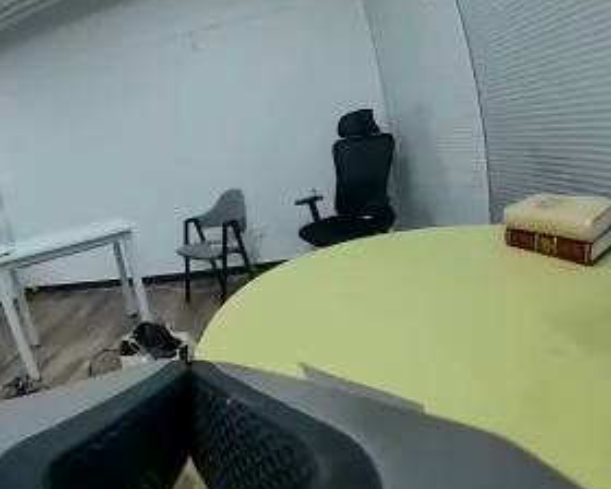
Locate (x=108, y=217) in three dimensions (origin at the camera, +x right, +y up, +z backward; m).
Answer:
(-1.750, 0.207, -2.588)

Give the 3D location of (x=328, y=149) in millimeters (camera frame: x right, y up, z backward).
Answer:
(201, 739, -2607)

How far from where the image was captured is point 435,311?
1.989ft

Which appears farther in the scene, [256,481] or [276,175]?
[276,175]

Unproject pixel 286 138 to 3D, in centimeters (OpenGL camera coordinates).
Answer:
(-12.2, 83.2, -255.9)

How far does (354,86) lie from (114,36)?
2.118 meters

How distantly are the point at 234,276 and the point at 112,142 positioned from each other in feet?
5.282

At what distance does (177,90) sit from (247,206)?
3.752ft

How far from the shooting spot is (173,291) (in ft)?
8.744

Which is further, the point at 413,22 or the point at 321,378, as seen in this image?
the point at 413,22

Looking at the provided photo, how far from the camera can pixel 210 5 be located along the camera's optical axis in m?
2.205

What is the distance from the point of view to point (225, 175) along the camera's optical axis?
8.537 feet

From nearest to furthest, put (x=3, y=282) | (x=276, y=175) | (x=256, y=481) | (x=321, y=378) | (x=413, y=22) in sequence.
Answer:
(x=256, y=481) → (x=321, y=378) → (x=3, y=282) → (x=413, y=22) → (x=276, y=175)

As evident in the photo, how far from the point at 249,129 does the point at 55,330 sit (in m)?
2.226

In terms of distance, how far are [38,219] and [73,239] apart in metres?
1.626

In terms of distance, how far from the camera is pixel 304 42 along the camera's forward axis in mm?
2363

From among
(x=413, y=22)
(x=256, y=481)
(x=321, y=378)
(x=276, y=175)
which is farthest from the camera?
(x=276, y=175)

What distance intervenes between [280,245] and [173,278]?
100.1 centimetres

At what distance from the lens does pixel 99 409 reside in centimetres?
7.3

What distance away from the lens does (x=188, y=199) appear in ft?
8.612

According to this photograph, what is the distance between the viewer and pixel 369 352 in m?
0.513

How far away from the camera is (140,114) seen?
7.808 ft

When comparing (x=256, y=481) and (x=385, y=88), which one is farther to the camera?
(x=385, y=88)
